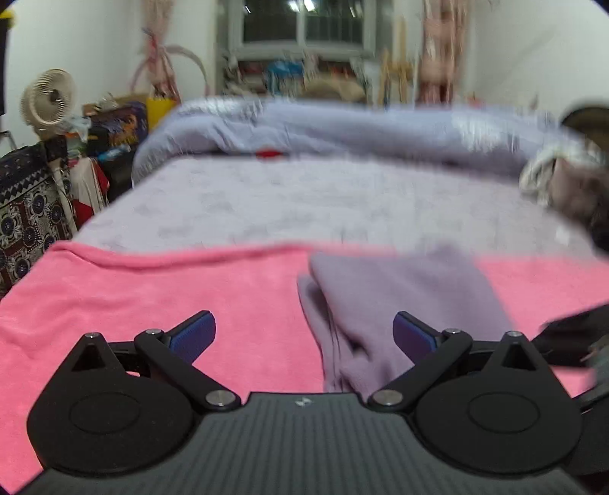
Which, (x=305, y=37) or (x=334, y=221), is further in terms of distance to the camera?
(x=305, y=37)

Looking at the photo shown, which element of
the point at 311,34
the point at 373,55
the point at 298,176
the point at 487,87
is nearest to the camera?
the point at 298,176

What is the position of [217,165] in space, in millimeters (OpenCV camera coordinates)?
(-235, -214, 705)

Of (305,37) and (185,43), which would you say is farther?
(305,37)

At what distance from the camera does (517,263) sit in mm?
366

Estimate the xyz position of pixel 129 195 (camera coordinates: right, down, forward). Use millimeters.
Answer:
(-374, -108, 514)

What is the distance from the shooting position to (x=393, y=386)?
0.064m

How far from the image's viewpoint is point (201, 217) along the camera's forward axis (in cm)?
44.4

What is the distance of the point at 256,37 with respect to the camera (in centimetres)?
227.8

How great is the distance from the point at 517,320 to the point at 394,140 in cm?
67.4

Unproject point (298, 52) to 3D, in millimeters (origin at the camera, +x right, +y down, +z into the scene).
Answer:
(-86, -1927, 2355)

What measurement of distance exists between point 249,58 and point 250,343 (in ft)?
9.600

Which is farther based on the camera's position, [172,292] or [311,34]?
[311,34]

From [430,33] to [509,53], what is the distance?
629mm

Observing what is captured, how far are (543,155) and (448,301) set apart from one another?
84.2 cm

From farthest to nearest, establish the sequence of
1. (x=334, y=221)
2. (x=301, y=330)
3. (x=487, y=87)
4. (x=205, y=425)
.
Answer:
(x=487, y=87), (x=334, y=221), (x=301, y=330), (x=205, y=425)

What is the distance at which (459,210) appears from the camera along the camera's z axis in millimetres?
540

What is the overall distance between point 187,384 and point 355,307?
18.8cm

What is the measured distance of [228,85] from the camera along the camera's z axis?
2.222 meters

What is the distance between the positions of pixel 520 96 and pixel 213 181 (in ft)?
6.790

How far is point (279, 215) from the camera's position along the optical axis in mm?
459

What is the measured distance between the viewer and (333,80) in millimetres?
1444

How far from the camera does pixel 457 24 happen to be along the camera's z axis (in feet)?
4.712
